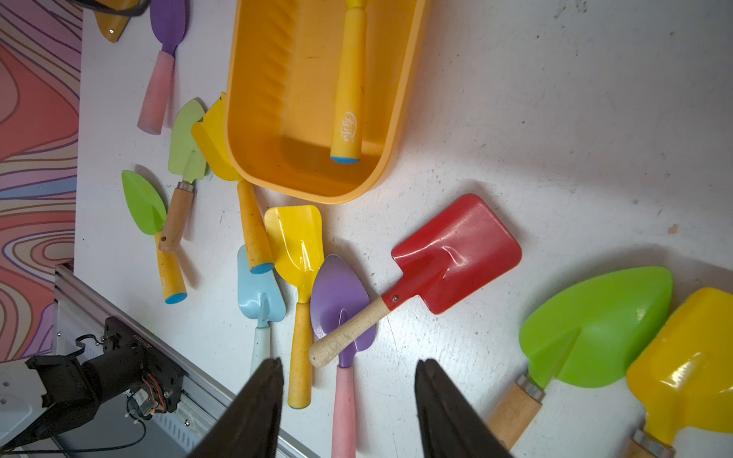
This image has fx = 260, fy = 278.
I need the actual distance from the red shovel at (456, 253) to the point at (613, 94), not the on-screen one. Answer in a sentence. The distance from the red shovel at (456, 253) to the point at (613, 94) is 150 millimetres.
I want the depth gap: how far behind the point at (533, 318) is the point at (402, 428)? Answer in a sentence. Relative to the camera, the point at (402, 428) is deeper than the point at (533, 318) by 61 millimetres.
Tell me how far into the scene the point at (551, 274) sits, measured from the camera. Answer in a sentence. The depth of the point at (551, 274) is 205 millimetres.
